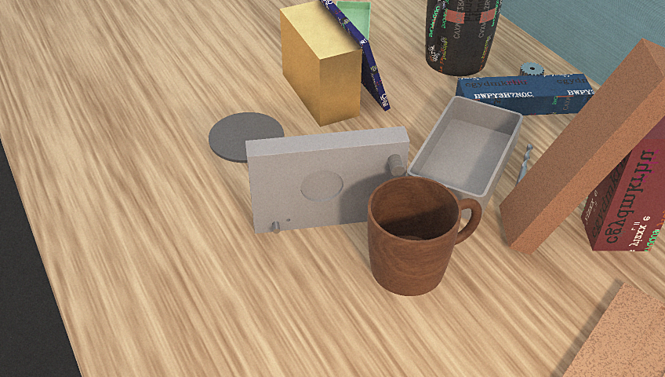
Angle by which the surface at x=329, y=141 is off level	0°
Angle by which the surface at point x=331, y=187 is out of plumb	0°
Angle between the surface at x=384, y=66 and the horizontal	0°
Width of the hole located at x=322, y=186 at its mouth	1.7 inches
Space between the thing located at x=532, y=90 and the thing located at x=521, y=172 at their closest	2.4 inches
